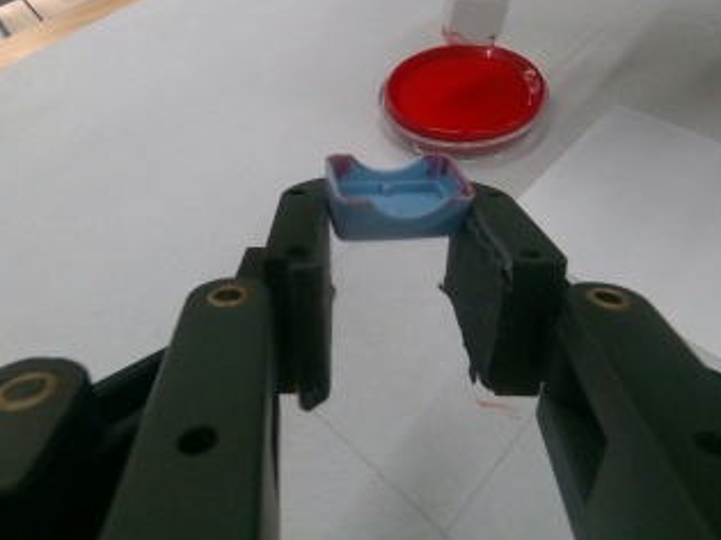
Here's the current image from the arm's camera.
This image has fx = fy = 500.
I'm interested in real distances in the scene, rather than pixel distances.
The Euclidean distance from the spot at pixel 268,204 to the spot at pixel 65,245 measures 0.093 metres.
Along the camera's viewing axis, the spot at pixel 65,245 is 0.220 metres out.
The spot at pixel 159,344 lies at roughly 0.184 metres from the camera.
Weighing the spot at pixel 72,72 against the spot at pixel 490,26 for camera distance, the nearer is the spot at pixel 490,26.
